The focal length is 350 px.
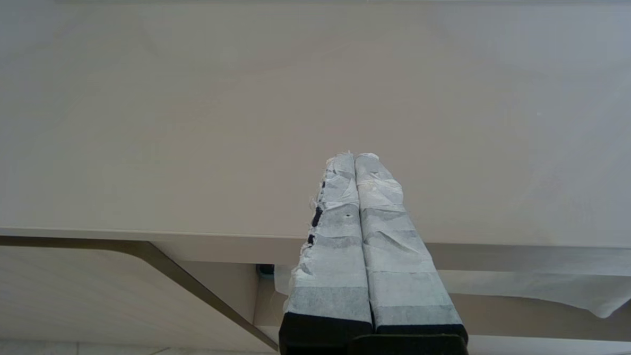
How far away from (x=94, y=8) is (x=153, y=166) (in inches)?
9.64

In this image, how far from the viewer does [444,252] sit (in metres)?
0.233

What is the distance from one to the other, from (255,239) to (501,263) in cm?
17.5

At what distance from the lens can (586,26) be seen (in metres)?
0.347

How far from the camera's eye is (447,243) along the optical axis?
226mm

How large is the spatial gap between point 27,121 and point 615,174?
0.470 meters

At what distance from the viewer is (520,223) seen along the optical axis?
0.763ft

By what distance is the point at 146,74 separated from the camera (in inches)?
12.79

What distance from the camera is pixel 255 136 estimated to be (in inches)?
11.02

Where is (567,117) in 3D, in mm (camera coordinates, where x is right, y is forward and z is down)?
(212, 283, -51)

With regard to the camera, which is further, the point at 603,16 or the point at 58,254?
the point at 603,16

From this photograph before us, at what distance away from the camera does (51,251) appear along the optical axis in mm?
254

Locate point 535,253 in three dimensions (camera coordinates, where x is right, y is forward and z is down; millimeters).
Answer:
(150, 228, 52)

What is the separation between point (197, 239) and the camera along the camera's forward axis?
0.242 m

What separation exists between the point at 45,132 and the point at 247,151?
169 millimetres

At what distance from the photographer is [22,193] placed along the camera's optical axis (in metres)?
0.254

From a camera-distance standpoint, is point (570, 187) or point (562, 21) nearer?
point (570, 187)

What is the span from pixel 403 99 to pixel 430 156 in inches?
2.48

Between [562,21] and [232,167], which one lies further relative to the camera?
[562,21]

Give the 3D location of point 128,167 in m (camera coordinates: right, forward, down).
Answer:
(-0.142, 0.265, -0.008)

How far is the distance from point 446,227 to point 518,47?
0.219 meters
